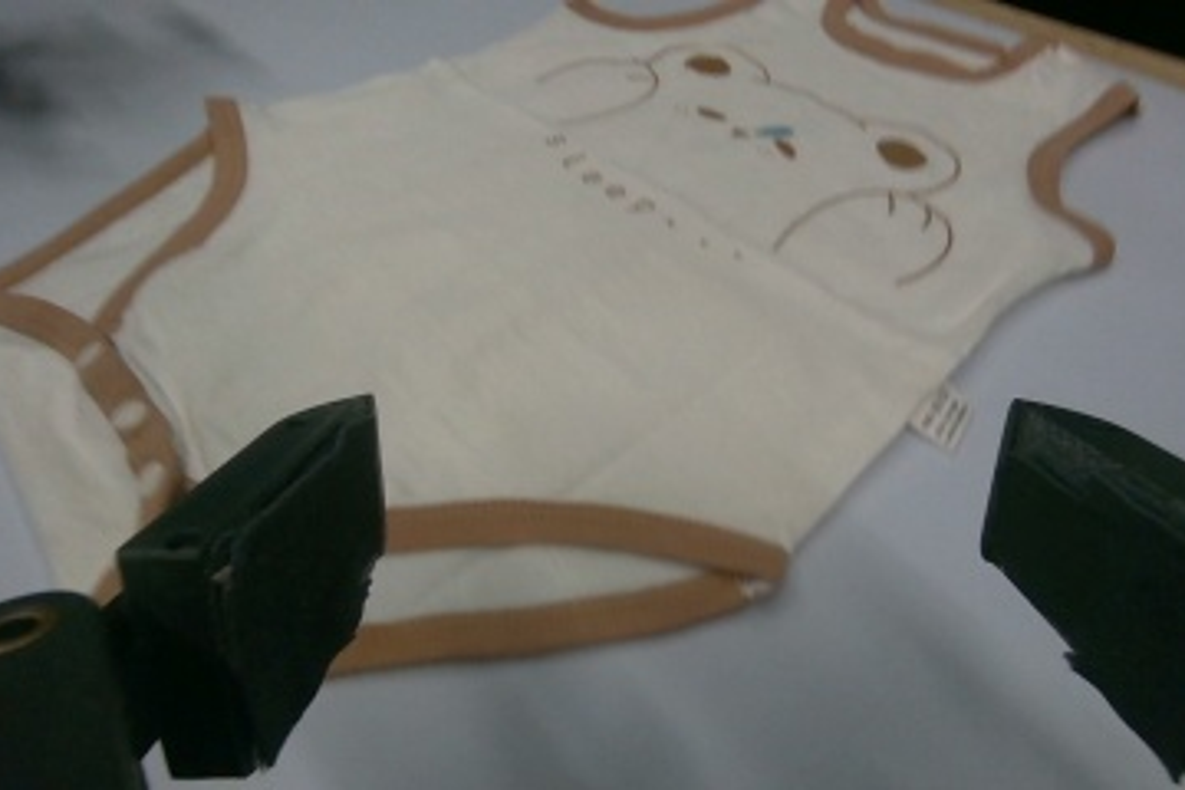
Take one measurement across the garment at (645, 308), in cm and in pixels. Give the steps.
True size ≈ 35.1 cm
Edges: (22, 480), (1057, 195)
Size in the image = √((1057 - 22)² + (480 - 195)²) = 1074 px
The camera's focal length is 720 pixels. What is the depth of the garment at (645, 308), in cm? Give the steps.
Depth = focal length · true size / size in the image = 720 · 35.1 / 1074 = 23.5 cm
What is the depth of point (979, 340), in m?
0.22
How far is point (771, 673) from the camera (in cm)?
15.1
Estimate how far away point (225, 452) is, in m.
0.19
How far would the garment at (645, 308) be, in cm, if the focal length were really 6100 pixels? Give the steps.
Depth = focal length · true size / size in the image = 6100 · 35.1 / 1074 = 199.4 cm
